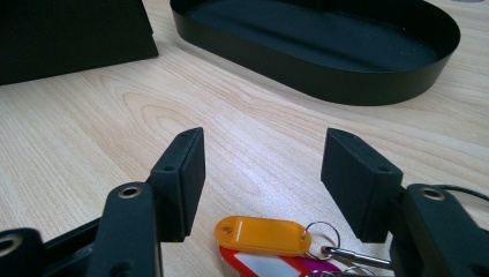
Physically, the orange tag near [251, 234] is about 2 inches in length.
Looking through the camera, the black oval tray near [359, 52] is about 9 inches away.
